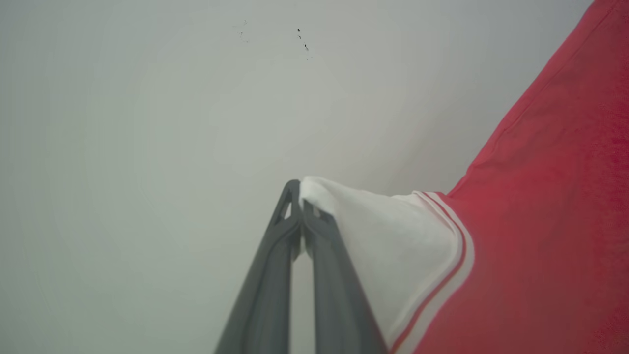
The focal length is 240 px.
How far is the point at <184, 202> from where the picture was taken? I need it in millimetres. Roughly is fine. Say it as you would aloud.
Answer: Four hundred thirty-eight millimetres.
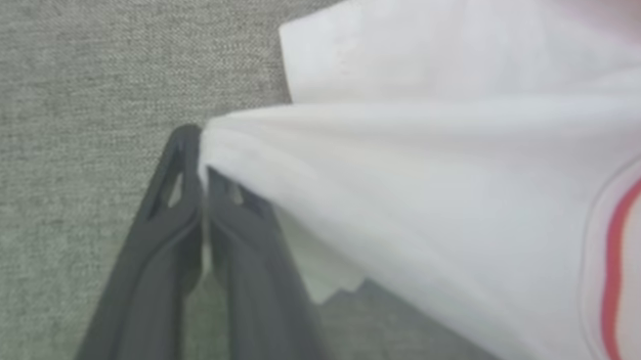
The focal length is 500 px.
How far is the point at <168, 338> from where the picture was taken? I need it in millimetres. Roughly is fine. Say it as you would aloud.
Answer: Sixty-five millimetres.
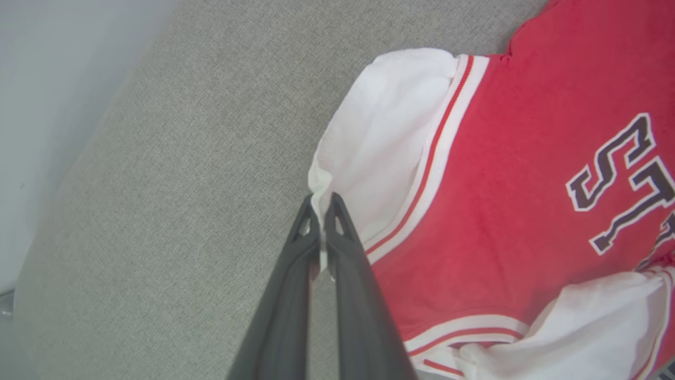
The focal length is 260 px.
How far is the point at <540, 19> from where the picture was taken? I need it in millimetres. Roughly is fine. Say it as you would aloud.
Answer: One hundred sixty-one millimetres.
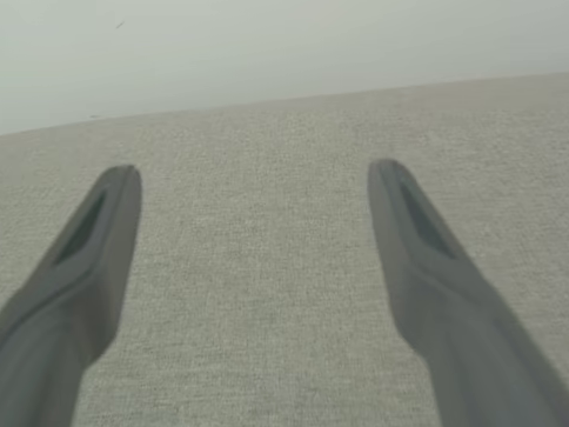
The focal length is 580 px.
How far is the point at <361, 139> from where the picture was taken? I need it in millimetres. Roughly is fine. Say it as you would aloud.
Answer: Four hundred ten millimetres.
